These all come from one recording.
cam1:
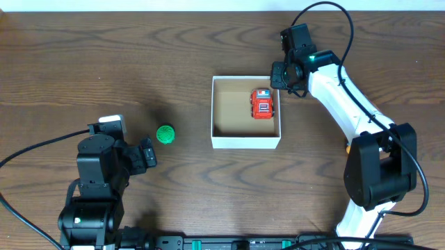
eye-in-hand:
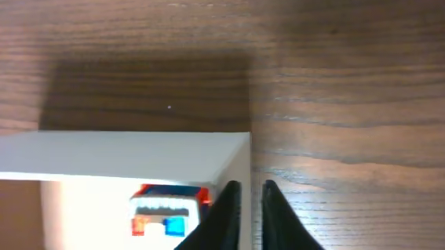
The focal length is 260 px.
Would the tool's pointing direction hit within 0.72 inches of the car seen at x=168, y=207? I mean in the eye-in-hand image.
nope
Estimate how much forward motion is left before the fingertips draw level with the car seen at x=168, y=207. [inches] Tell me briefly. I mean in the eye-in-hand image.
Around 0.6 inches to go.
